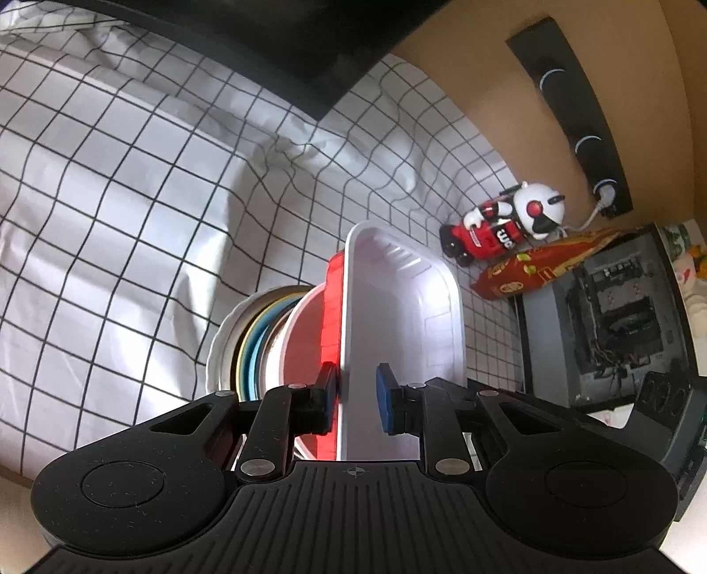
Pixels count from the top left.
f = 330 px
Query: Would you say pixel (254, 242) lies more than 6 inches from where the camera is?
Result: Yes
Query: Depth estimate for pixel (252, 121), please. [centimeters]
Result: 35.8 centimeters
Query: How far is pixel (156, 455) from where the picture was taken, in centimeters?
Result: 5.6 centimeters
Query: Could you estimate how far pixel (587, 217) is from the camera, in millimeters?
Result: 595 millimeters
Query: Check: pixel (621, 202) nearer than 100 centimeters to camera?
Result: Yes
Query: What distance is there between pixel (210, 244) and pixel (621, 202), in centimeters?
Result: 75.2 centimeters
